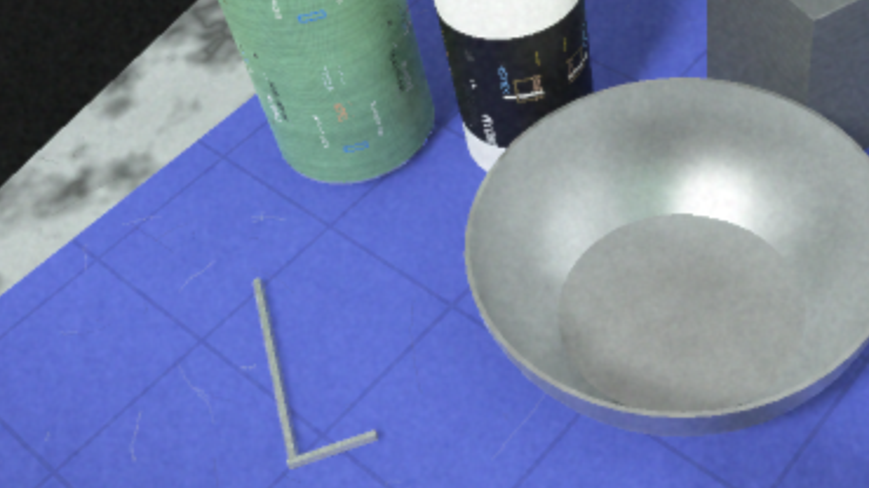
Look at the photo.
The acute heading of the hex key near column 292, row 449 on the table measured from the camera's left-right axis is 75°.
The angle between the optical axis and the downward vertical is 40°.
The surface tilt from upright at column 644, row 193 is 43°.
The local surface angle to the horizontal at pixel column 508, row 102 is 90°.
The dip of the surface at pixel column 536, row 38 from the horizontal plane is 90°.
